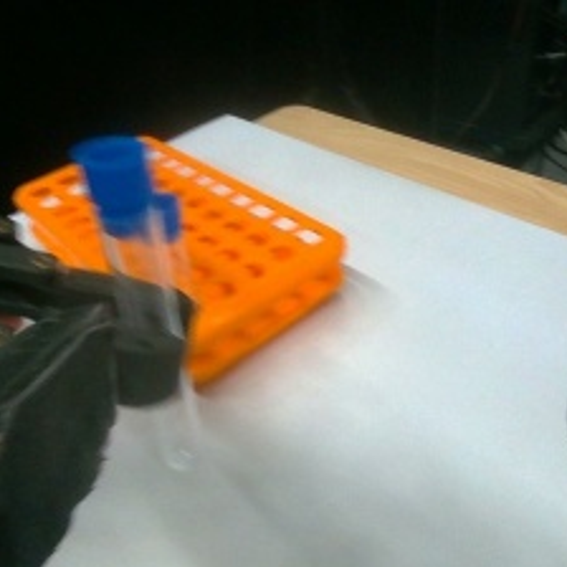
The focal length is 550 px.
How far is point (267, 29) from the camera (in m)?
1.415
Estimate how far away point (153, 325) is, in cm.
14.6
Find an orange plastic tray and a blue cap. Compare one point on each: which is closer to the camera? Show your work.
Orange plastic tray: pixel (264, 249), depth ≈ 32.8 cm
Blue cap: pixel (112, 158), depth ≈ 12.4 cm
Compare the depths: 12.4 < 32.8
Closer: blue cap
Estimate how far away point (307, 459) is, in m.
0.272
